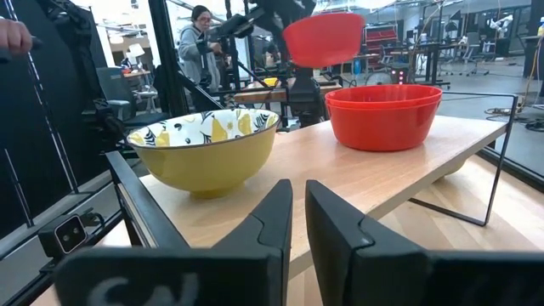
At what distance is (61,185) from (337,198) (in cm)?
275.1

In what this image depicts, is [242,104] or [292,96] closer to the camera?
[292,96]

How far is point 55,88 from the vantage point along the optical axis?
2.16m

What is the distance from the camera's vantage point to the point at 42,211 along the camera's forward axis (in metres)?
2.06

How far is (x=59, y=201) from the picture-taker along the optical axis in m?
2.20

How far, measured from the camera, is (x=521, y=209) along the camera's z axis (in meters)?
0.40

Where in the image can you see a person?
(197,47)

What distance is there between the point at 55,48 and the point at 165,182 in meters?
2.69

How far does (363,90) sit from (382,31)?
4.08 m

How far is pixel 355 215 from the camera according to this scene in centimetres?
7.6

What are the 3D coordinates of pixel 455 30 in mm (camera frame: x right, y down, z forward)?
(2440, -1641, 3659)

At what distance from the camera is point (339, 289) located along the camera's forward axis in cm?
7.0

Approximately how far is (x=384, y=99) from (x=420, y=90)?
1.69 inches

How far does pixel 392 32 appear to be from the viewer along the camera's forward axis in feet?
12.52

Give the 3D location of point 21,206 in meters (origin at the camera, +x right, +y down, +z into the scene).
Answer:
(-1.761, 0.373, 1.924)

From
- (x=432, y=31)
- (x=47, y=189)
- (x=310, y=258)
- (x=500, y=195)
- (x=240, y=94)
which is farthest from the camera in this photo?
(x=432, y=31)

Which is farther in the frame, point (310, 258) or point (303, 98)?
point (303, 98)

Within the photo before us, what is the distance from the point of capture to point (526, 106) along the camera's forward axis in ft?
10.38
